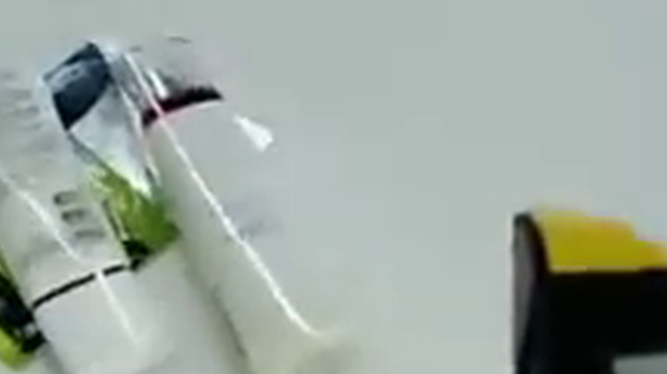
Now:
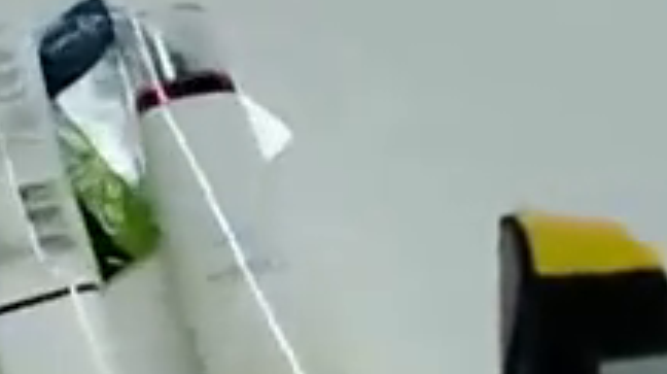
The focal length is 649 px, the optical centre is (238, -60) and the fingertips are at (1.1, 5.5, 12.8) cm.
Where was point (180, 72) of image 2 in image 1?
[173, 91]
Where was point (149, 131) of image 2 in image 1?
[155, 143]
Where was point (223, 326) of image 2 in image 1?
[237, 285]
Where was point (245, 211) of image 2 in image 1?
[238, 190]
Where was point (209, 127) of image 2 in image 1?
[203, 132]
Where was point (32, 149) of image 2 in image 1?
[55, 168]
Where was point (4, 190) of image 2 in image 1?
[37, 201]
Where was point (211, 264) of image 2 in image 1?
[222, 232]
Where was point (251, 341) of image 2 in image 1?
[258, 291]
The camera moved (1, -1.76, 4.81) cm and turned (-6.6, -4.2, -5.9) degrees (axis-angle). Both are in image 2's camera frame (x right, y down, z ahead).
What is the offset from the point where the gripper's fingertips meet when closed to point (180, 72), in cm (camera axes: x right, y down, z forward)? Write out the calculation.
Same point in image 1: (173, 91)
Lens distortion: small
Corrected for the turn = (173, 91) rotated by (6.6, 4.2, 5.9) degrees = (211, 9)
Shift in y = 9 - 72 = -63 px
Pixels from centre = 9 - (-60) = 69 px
Depth = (focal length × move down - pixels from centre × move ahead) / shift = (649 × (-1.76) - 69 × 4.81) / (-63) = (-1142.24 - 331.89) / (-63) = -1474.13 / (-63) = 23.4 cm
Right of the camera = (x - centre x) × depth / focal length = (180 - 238) × 23.4 / 649 = -2.1 cm
Down from the camera = (y - centre y) × depth / focal length = (72 - (-60)) × 23.4 / 649 = 4.8 cm
Offset = (right, down, depth) - fingertips = (-2.1, 4.8, 23.4) - (1.1, 5.5, 12.8) = (-3.2, -0.7, 10.6) cm
Would closing now pinch that exact spot? no
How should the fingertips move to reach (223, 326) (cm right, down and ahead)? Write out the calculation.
Same point in image 1: (237, 285)
Lens distortion: too large to triangulate
Depth ≈ 15.6 cm
Right of the camera ≈ -0.4 cm
Down from the camera ≈ 10.6 cm
Offset = (right, down, depth) - fingertips = (-0.4, 10.6, 15.6) - (1.1, 5.5, 12.8) = (-1.5, 5.1, 2.8) cm
Would closing now pinch that exact spot? no
